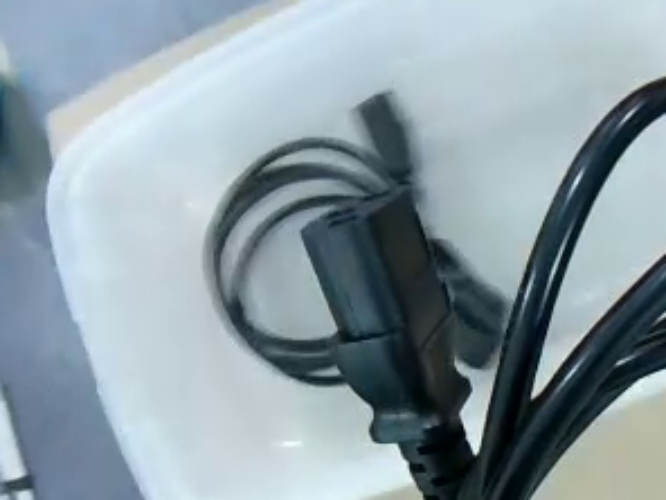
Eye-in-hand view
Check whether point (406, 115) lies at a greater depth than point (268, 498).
Yes

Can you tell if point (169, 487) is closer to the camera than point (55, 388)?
Yes

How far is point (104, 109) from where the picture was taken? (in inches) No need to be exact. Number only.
21

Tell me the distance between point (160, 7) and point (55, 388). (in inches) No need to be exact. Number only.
31

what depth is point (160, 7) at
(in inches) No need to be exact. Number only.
62

